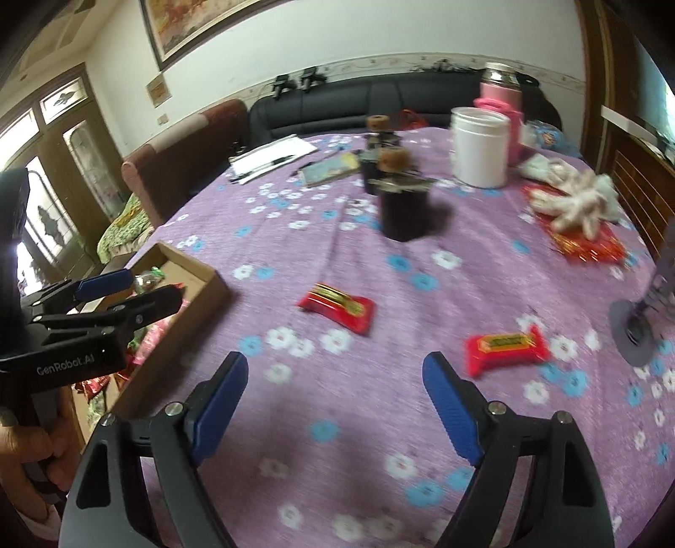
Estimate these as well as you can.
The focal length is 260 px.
closest to cam between the spot at pixel (194, 192) and the pink flask at (500, 108)?
A. the pink flask at (500, 108)
B. the spot at pixel (194, 192)
Answer: A
Depth reading at the spot at pixel (422, 275)?
A. 235 millimetres
B. 354 millimetres
Answer: A
Calculate the distance from the spot at pixel (194, 192) to the pink flask at (500, 108).
A. 705 millimetres
B. 1444 millimetres
C. 168 millimetres
D. 344 millimetres
Answer: B
Report the depth value at the spot at pixel (167, 307).
A. 29 millimetres
B. 80 millimetres
C. 49 millimetres
D. 133 millimetres
Answer: D
